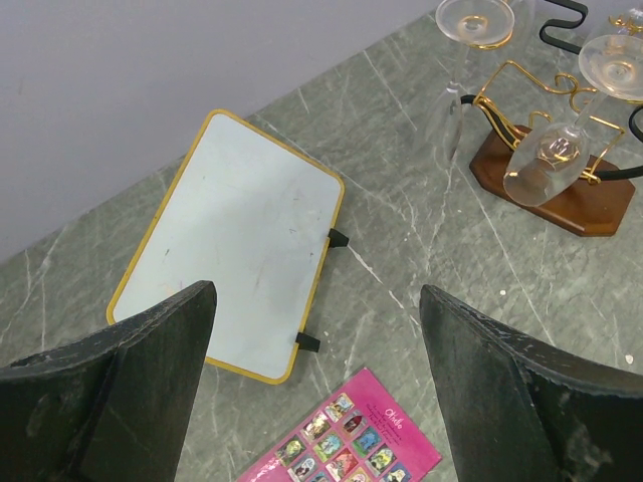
distance from camera to the spot at pixel column 252, row 203: 20 inches.
more remote of the spot at pixel column 490, row 359 and the spot at pixel column 147, row 183: The spot at pixel column 147, row 183.
spatial distance the spot at pixel column 441, row 102 to the spot at pixel column 490, row 359: 16 inches.
the spot at pixel column 135, row 437 vs the spot at pixel column 441, row 102 closest: The spot at pixel column 135, row 437.
the spot at pixel column 231, row 463 distance to camera: 18 inches.
range the spot at pixel column 231, row 463 to the spot at pixel column 464, row 172: 20 inches.
depth at the spot at pixel column 464, row 172: 24 inches.
3D distance between the spot at pixel column 252, row 203 and the spot at pixel column 147, row 183: 9 inches.
